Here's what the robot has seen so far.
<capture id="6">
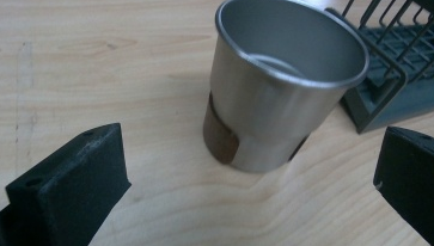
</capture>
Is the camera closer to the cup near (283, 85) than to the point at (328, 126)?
Yes
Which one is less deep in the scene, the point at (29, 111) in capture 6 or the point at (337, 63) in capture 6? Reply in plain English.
The point at (337, 63) in capture 6, by the look of it.
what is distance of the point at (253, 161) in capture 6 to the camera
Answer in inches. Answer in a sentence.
That's 6.3 inches.
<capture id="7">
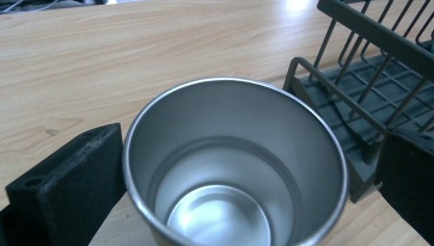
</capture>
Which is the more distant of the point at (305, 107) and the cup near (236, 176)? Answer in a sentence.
The cup near (236, 176) is further.
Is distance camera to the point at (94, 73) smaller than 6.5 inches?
No
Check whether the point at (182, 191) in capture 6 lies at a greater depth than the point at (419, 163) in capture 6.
Yes
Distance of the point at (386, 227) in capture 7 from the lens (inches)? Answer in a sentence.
That's 6.4 inches.
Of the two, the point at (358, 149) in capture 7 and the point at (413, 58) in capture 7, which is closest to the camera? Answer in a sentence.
It looks like the point at (413, 58) in capture 7 is nearer.
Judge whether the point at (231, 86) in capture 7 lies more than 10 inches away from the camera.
No
